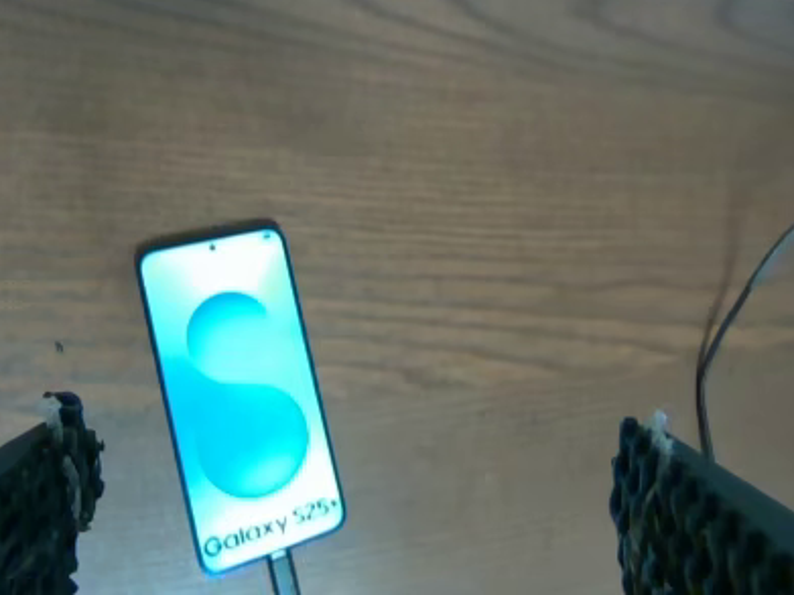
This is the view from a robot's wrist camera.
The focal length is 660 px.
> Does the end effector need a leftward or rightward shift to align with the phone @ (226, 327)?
Left.
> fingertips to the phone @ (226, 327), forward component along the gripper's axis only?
0.199 m.
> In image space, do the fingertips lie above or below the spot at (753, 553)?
Above.
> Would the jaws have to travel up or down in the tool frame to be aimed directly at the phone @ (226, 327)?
Down.
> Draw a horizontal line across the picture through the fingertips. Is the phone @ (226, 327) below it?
No.
